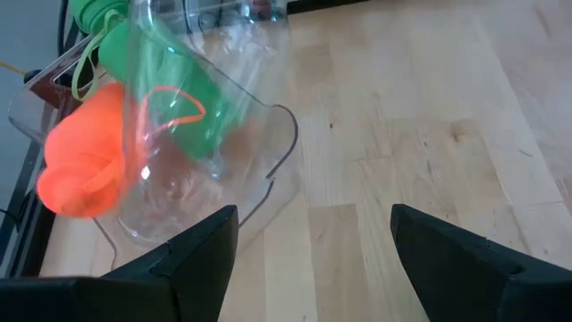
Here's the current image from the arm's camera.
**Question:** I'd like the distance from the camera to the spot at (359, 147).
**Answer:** 31.2 cm

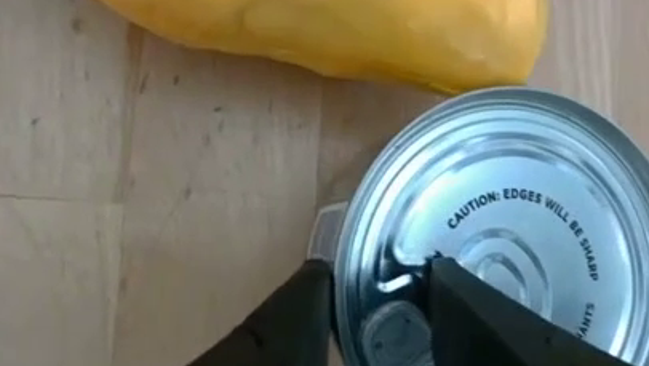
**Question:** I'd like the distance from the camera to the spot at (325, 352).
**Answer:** 9.0 cm

